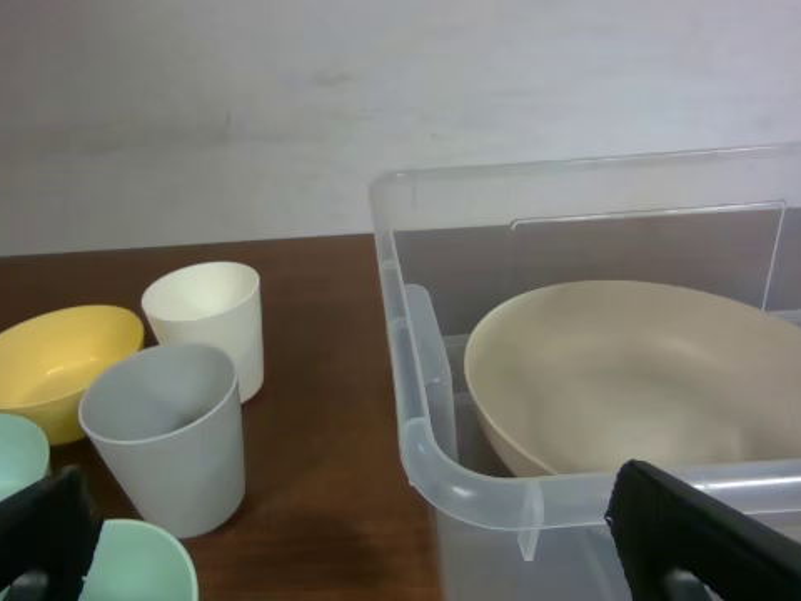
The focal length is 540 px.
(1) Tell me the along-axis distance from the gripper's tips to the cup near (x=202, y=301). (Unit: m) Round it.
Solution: 0.27 m.
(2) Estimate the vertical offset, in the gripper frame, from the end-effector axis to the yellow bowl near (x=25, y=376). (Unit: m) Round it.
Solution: Down: 0.15 m.
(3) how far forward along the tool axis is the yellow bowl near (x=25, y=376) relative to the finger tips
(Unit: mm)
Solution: 261 mm.
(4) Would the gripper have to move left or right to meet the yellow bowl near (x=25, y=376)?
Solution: Left.
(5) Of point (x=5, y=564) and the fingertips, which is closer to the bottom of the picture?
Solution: Point (x=5, y=564).
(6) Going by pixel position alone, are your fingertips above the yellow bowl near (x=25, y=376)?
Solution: No.
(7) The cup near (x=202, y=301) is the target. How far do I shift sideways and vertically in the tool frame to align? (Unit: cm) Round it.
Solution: Left: 11 cm, then down: 9 cm.
